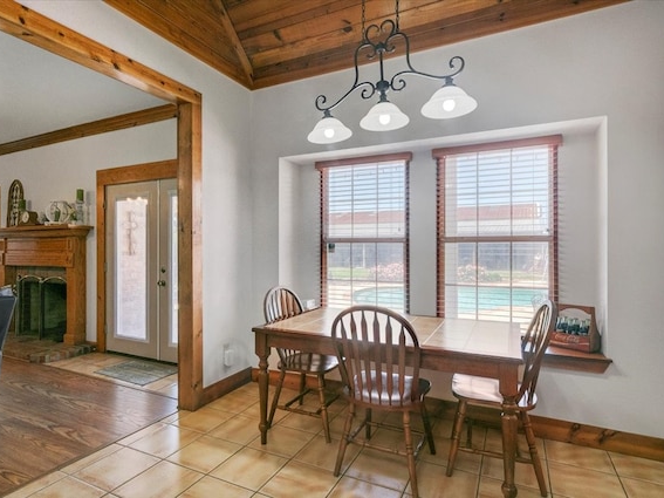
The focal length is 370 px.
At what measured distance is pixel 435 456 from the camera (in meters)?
2.27

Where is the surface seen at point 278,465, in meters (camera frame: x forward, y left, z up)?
(2.14, 0.31, -1.25)

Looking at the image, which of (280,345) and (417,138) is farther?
(417,138)

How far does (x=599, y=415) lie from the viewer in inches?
93.5

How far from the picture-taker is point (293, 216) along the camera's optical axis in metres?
3.53

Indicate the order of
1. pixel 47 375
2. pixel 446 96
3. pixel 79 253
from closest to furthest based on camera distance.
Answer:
pixel 446 96, pixel 47 375, pixel 79 253

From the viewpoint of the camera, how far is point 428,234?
9.88ft

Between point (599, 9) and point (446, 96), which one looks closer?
point (446, 96)

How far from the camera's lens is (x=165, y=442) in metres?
2.38

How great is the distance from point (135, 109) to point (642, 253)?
465 centimetres

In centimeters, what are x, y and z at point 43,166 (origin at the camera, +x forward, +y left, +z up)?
(487, 386, 110)

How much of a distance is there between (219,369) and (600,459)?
271 centimetres

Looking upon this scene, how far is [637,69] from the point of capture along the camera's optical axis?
2266 mm

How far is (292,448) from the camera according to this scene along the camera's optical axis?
2.33 m

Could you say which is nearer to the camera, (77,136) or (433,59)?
(433,59)

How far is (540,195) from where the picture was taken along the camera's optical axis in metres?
2.72

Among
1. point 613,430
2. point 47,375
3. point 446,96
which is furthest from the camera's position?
point 47,375

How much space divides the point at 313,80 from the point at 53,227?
3.64 metres

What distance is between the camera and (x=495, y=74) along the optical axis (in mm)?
2599

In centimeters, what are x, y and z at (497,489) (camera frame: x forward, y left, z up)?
(196, -86, -125)

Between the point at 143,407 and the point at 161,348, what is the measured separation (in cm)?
120

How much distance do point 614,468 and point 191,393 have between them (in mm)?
2784

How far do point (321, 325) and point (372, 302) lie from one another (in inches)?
38.0
